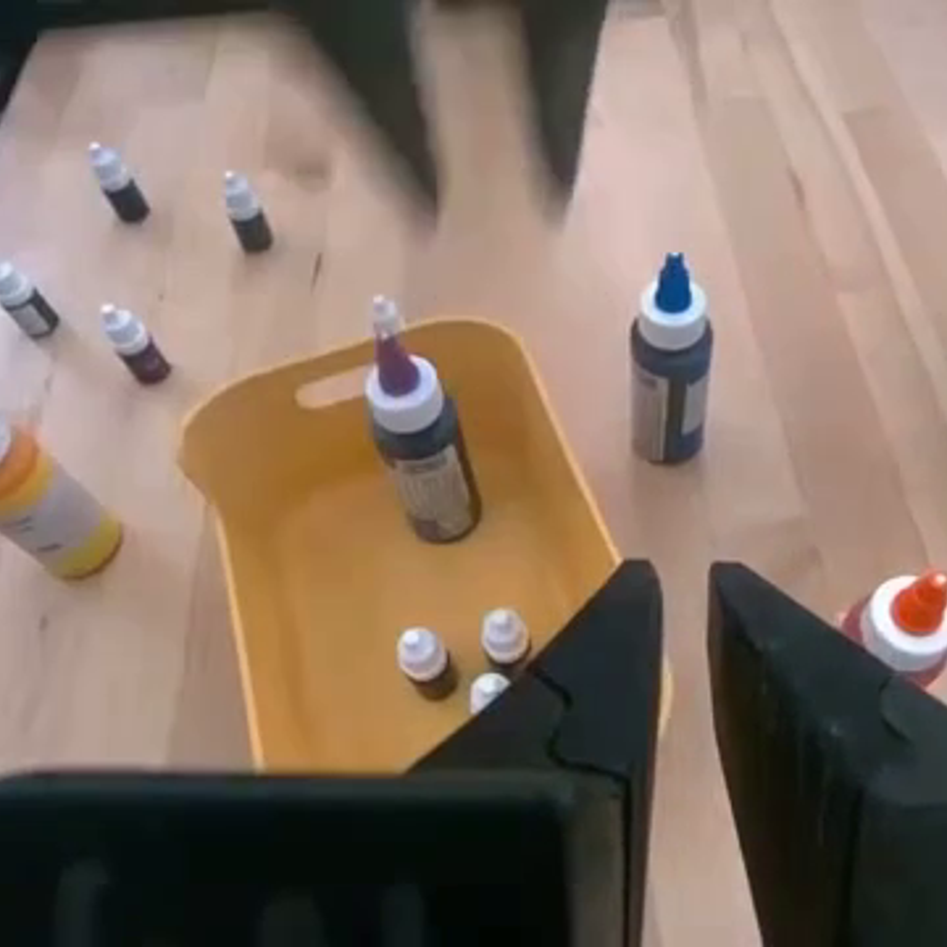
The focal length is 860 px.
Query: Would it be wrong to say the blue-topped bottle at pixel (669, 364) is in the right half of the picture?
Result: No
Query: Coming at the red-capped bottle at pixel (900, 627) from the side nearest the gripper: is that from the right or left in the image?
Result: Left
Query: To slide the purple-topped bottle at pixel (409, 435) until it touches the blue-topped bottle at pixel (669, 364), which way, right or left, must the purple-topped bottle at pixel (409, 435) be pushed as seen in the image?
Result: Right
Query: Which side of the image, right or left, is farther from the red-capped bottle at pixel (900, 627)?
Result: Left
